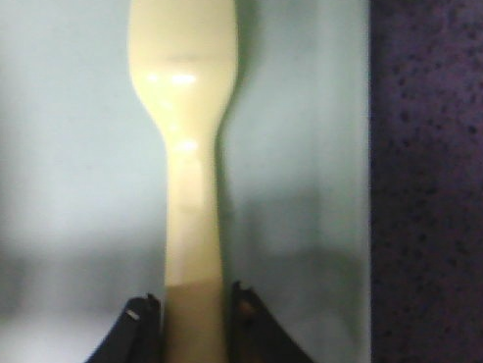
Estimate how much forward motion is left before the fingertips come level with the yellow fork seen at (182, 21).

Approx. 0.9 inches.

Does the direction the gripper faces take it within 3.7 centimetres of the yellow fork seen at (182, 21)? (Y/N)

N

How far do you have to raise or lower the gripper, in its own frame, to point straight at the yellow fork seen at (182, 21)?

Up by 2.8 inches.

